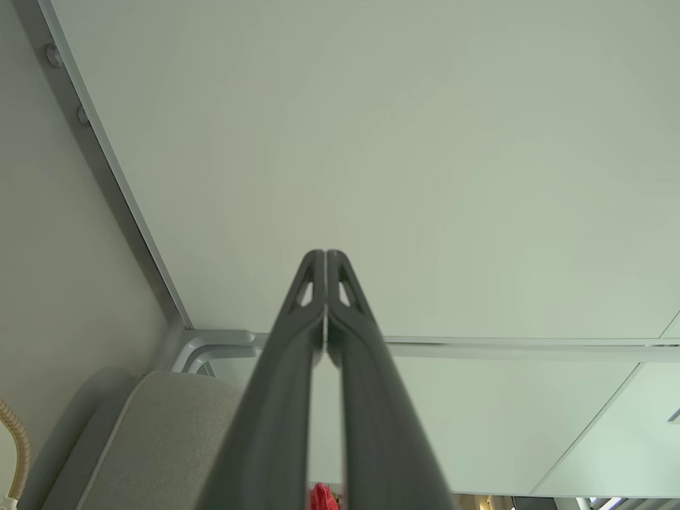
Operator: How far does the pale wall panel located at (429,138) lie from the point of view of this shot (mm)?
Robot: 556
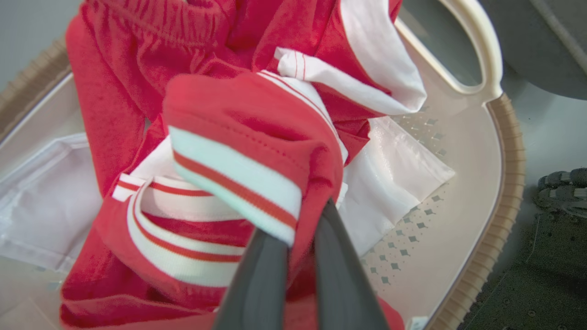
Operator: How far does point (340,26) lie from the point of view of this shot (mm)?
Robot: 122
